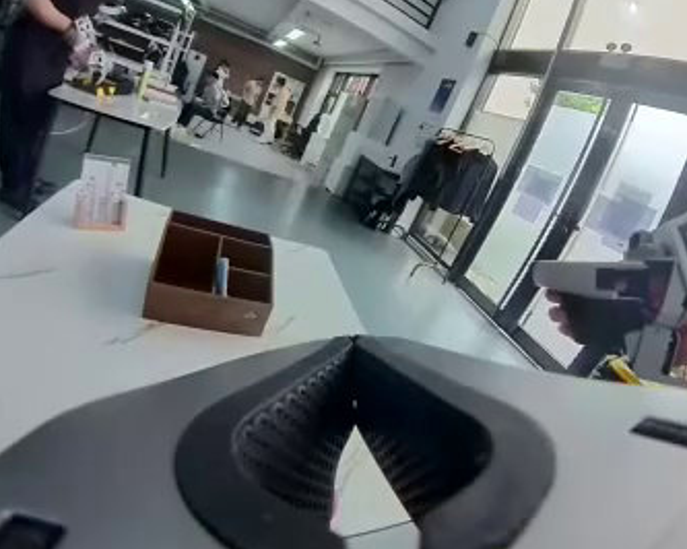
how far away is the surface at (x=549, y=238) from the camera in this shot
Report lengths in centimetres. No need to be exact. The depth of the surface at (x=549, y=238) is 248 centimetres.
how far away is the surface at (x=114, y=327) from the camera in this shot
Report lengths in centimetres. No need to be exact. The depth of the surface at (x=114, y=327) is 40 centimetres.
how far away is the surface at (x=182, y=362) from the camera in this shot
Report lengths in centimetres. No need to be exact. The depth of the surface at (x=182, y=362) is 42 centimetres.
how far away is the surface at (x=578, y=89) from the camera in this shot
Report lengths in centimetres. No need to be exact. The depth of the surface at (x=578, y=89) is 214 centimetres.
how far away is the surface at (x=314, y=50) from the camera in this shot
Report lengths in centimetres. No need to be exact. The depth of the surface at (x=314, y=50) is 479 centimetres.
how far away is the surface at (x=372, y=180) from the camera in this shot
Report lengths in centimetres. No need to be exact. The depth of the surface at (x=372, y=180) is 398 centimetres.
